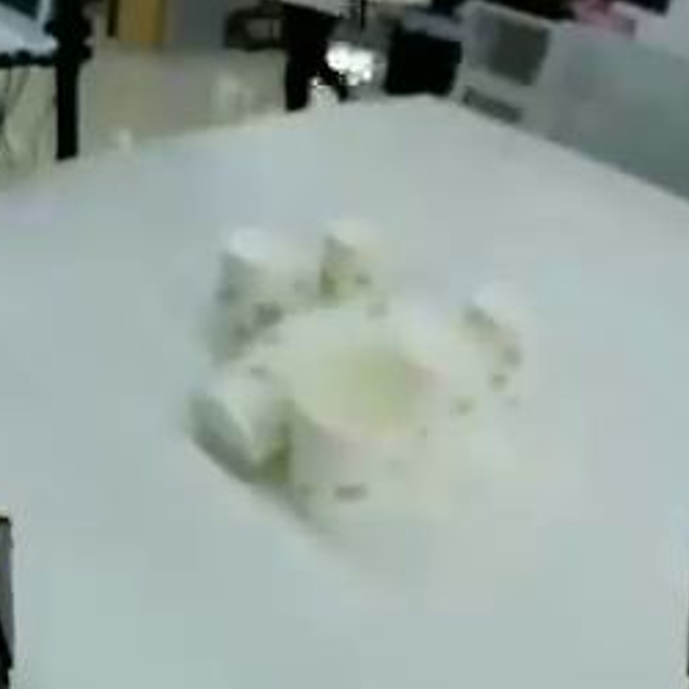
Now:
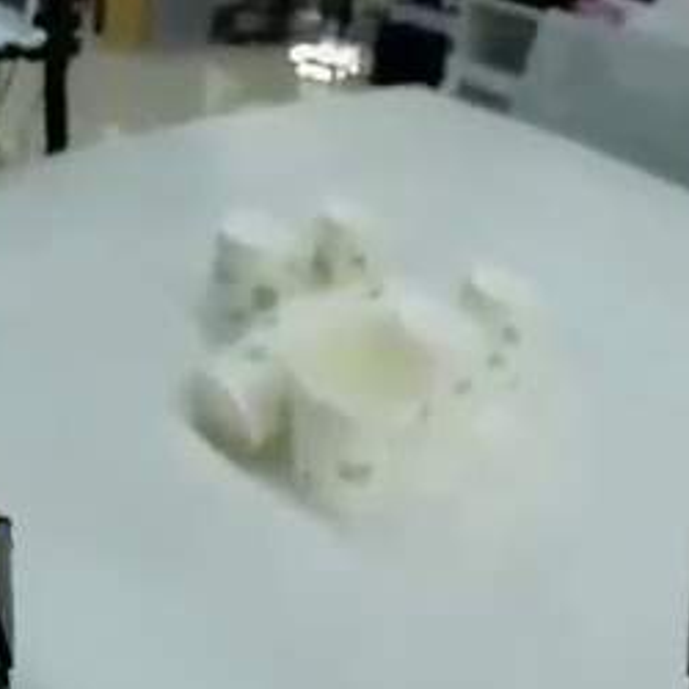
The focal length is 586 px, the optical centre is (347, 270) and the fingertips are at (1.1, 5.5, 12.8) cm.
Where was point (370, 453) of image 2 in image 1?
[370, 472]
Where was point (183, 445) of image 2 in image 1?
[184, 458]
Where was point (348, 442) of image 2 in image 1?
[348, 461]
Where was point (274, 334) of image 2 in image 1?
[276, 352]
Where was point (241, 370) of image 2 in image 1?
[242, 387]
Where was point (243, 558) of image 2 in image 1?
[242, 571]
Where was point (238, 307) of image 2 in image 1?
[241, 324]
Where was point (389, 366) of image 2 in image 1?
[391, 386]
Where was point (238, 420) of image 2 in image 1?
[239, 436]
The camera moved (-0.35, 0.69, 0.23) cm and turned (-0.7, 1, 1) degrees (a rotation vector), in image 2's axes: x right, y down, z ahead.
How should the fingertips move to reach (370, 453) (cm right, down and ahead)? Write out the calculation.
In image 1: (370, 472)
Lens distortion: too large to triangulate
Depth ≈ 26.5 cm
Right of the camera ≈ 1.1 cm
Down from the camera ≈ 8.6 cm
From the fingertips = (right, down, depth) − fingertips = (1.1, 8.6, 26.5) − (1.1, 5.5, 12.8) = (0.0, 3.1, 13.7) cm
If I closed now, would that point be between the fingertips? no
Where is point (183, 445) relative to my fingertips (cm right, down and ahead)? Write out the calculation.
In image 1: (184, 458)
Lens distortion: too large to triangulate
Depth ≈ 31.1 cm
Right of the camera ≈ -9.3 cm
Down from the camera ≈ 9.9 cm
From the fingertips = (right, down, depth) − fingertips = (-9.3, 9.9, 31.1) − (1.1, 5.5, 12.8) = (-10.4, 4.4, 18.3) cm
If I closed now, would that point be between the fingertips? no
